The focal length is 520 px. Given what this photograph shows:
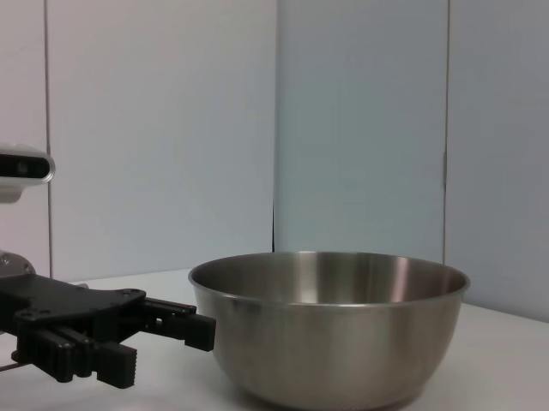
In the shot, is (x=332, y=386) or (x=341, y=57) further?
(x=341, y=57)

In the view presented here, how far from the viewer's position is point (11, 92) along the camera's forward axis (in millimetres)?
759

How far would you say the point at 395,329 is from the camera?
338 millimetres

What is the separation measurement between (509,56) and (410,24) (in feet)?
0.58

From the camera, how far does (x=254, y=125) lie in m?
1.02

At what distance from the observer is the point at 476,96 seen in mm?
684

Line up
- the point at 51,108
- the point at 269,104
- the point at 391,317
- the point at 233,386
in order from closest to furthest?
1. the point at 391,317
2. the point at 233,386
3. the point at 51,108
4. the point at 269,104

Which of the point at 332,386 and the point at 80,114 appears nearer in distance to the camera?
the point at 332,386

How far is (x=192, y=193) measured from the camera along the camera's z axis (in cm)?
94.8

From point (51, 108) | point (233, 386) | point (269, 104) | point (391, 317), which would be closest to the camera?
point (391, 317)

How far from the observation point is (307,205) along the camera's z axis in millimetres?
1001

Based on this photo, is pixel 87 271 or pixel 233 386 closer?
pixel 233 386

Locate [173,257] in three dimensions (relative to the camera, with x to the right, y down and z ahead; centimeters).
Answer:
(-19.2, 9.1, 93.5)

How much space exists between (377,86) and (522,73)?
244 millimetres

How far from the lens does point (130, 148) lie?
0.87 m

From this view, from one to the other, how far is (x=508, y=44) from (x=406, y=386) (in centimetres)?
47.0

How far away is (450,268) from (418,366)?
0.394 feet

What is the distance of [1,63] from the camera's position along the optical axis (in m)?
0.75

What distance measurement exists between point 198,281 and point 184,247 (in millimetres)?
514

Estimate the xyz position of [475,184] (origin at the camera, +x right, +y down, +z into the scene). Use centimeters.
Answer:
(25.8, -2.9, 69.1)

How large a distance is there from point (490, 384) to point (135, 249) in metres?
0.62

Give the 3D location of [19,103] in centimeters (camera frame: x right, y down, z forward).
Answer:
(-38.1, -15.2, 76.6)

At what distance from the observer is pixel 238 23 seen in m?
0.98
